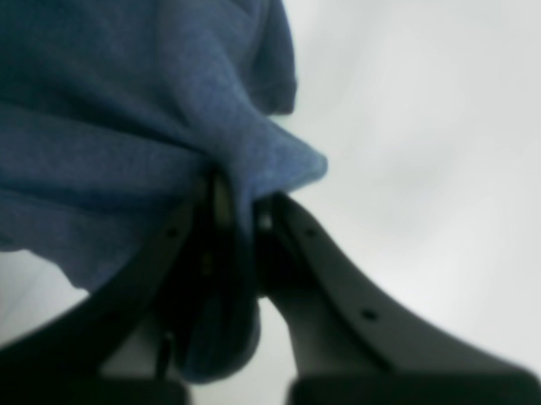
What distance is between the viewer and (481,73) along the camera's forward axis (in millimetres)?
280

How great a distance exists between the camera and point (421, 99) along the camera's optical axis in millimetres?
273

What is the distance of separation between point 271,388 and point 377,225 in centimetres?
15.2

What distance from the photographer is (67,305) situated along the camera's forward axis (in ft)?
0.78

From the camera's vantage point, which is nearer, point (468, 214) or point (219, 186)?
point (219, 186)

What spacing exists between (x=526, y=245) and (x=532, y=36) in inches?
7.01

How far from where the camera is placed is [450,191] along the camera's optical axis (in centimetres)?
27.0

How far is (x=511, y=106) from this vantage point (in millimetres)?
280

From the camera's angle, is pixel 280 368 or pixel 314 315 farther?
pixel 280 368

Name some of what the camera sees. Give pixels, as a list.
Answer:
- T-shirt (45,138)

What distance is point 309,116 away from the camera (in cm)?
26.4

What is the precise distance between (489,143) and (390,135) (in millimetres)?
82

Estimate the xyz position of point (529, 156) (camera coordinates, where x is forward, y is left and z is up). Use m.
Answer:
(0.278, -0.211, 0.038)

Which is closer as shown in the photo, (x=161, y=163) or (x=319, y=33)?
(x=161, y=163)

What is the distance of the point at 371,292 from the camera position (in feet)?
0.21

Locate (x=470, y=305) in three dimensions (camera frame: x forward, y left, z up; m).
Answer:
(0.264, -0.156, -0.081)

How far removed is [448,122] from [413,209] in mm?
79

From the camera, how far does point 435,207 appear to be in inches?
10.54
